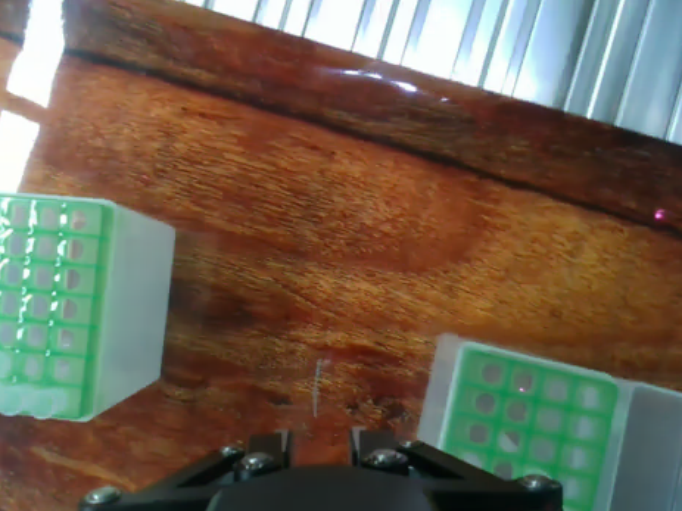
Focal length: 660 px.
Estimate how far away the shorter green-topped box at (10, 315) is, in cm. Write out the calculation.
True span ≈ 12.2 cm
Endpoints: (4, 413), (19, 194)
Apparent span = sqrt((19 - 4)^2 + (413 - 194)^2) = 220 px
Distance = focal length * true span / apparent span = 660 * 12.2 / 220 = 36.6 cm
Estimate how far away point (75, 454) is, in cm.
50.8
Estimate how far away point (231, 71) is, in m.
0.514
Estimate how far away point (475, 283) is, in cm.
50.1
